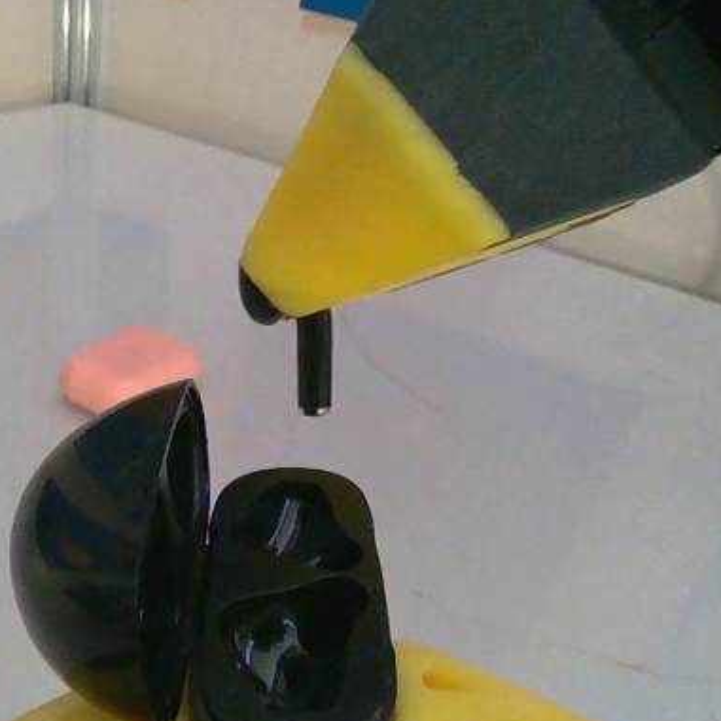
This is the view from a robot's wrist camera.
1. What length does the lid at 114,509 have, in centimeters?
approx. 3.0cm
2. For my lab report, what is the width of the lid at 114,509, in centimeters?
approx. 2.1cm
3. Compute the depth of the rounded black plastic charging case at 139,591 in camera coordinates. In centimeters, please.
approx. 6.2cm
